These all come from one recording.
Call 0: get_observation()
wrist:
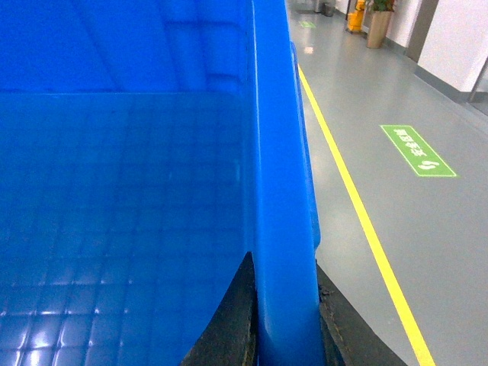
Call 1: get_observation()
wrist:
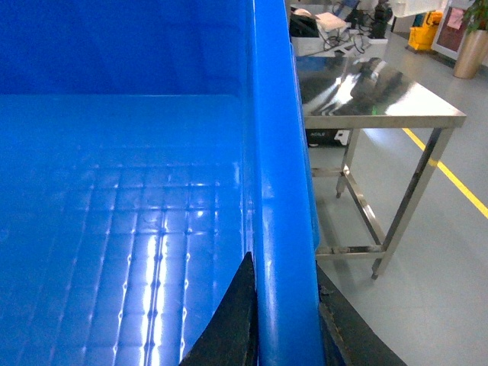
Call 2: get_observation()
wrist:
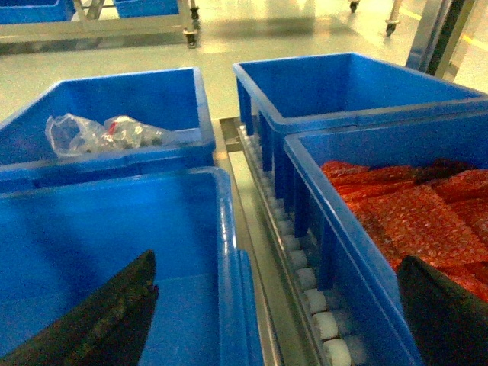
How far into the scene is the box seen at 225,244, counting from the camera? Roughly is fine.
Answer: Roughly 0.24 metres.
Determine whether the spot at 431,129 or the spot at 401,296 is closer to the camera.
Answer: The spot at 401,296 is closer to the camera.
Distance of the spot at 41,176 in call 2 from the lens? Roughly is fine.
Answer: Close to 0.38 metres.
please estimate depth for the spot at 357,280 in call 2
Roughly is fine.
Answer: It's roughly 0.28 metres from the lens.
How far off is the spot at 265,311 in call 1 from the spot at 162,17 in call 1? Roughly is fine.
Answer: Estimated: 0.23 metres.
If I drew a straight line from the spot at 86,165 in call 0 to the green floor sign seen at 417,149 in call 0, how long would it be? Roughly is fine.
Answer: It's about 2.35 metres.
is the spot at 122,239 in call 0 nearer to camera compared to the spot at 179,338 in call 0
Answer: No
